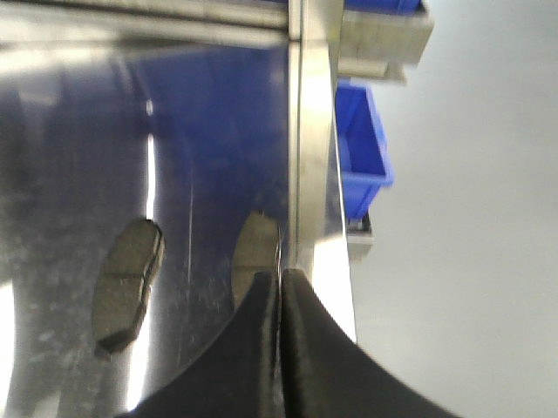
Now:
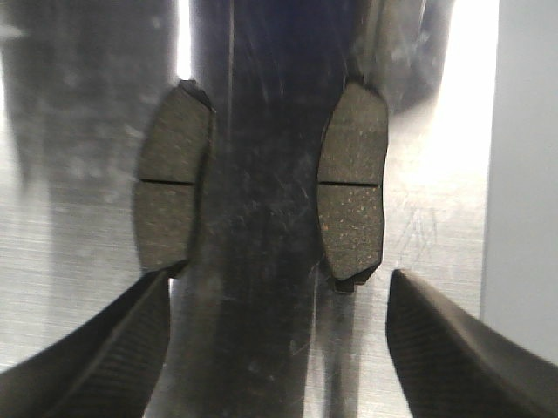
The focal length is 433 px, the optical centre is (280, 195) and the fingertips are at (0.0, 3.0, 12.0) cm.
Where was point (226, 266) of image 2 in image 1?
[160, 339]
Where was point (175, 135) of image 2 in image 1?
[133, 245]
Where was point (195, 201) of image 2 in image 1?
[142, 289]
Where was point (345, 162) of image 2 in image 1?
[250, 255]
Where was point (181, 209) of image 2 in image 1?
[131, 292]
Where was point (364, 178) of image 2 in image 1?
[263, 263]
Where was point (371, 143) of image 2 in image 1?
[267, 243]
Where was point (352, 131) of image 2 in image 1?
[254, 238]
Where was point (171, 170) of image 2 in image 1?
[127, 266]
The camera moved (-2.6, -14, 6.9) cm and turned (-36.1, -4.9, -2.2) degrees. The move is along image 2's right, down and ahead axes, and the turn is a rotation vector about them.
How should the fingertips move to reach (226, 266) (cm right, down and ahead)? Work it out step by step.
In image 1: (160, 339)
Lens distortion: small
Corrected for the turn = (160, 339) rotated by (36.1, 4.9, 2.2) degrees = (200, 53)
Shift in y = 53 - 266 = -213 px
Pixels from centre = 53 - 195 = -142 px
Depth = (focal length * move down - pixels from centre * move ahead) / shift = (433 * (-14) - (-142) * 6.9) / (-213) = (-6062 - (-979.8)) / (-213) = -5082.2 / (-213) = 23.9 cm
Right of the camera = (x - centre x) * depth / focal length = (226 - 280) * 23.9 / 433 = -3.0 cm
Down from the camera = (y - centre y) * depth / focal length = (266 - 195) * 23.9 / 433 = 3.9 cm
Offset = (right, down, depth) - fingertips = (-3.0, 3.9, 23.9) - (0.0, 3.0, 12.0) = (-3.0, 0.9, 11.9) cm
Between the fingers? no
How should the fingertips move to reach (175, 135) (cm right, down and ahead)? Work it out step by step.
In image 1: (133, 245)
Lens distortion: small
Corrected for the turn = (133, 245) rotated by (36.1, 4.9, 2.2) degrees = (160, -54)
Shift in y = -54 - 135 = -189 px
Pixels from centre = -54 - 195 = -249 px
Depth = (focal length * move down - pixels from centre * move ahead) / shift = (433 * (-14) - (-249) * 6.9) / (-189) = (-6062 - (-1718.1)) / (-189) = -4343.9 / (-189) = 23.0 cm
Right of the camera = (x - centre x) * depth / focal length = (175 - 280) * 23.0 / 433 = -5.6 cm
Down from the camera = (y - centre y) * depth / focal length = (135 - 195) * 23.0 / 433 = -3.2 cm
Offset = (right, down, depth) - fingertips = (-5.6, -3.2, 23.0) - (0.0, 3.0, 12.0) = (-5.6, -6.2, 11.0) cm
Between the fingers? no
